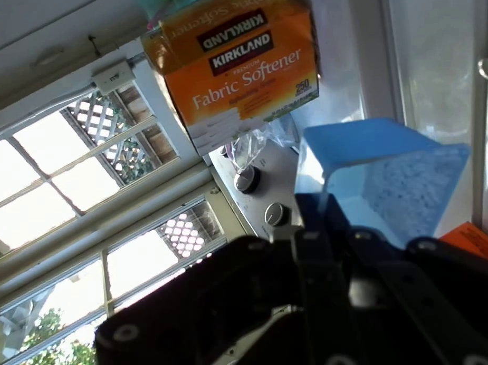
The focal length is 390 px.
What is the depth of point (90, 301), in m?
1.330
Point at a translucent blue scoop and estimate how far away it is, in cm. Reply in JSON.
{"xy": [371, 141], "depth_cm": 16.5}
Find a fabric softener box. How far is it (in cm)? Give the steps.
Pixel: (245, 69)
Endpoints: (168, 94), (312, 21)
Apparent size = √((312 − 168)² + (94 − 21)²) = 161 px
True size ≈ 18.9 cm
Distance = focal length × true size / apparent size = 390 × 18.9 / 161 = 45.8 cm
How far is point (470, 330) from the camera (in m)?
0.077
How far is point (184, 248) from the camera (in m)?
1.358
